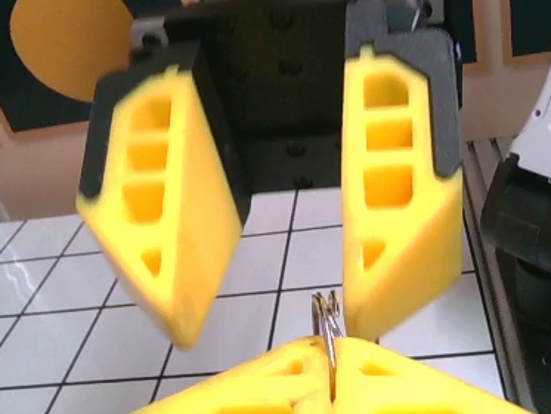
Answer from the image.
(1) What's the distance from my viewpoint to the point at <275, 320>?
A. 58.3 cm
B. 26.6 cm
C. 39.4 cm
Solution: A
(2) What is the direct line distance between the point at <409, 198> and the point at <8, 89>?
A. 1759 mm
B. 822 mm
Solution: B
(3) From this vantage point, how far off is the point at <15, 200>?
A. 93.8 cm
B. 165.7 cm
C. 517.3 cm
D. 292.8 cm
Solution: A
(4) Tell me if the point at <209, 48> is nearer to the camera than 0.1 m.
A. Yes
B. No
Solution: B
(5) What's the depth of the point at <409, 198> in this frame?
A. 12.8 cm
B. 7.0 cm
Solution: A
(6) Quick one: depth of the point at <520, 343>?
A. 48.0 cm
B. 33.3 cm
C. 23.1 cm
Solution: A
